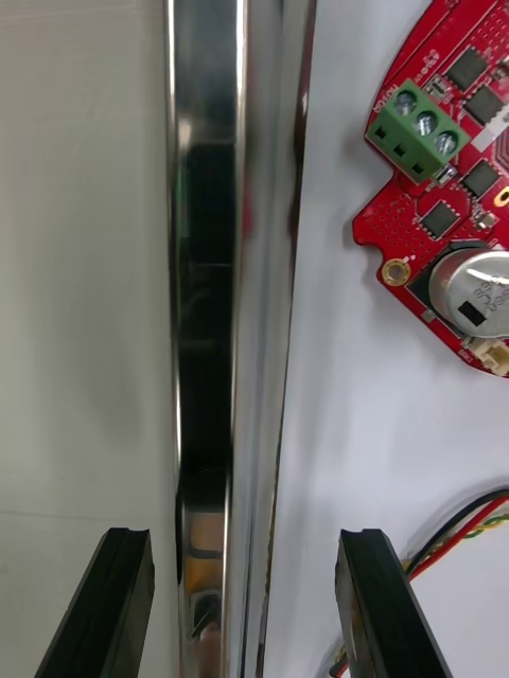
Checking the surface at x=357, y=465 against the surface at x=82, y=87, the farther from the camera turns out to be the surface at x=357, y=465.
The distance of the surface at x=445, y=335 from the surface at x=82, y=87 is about 96 millimeters.
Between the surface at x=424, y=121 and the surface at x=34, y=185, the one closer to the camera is the surface at x=424, y=121.
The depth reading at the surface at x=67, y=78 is 88 millimeters.
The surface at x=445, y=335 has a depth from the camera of 94 millimeters.
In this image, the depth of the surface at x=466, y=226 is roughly 86 millimeters.
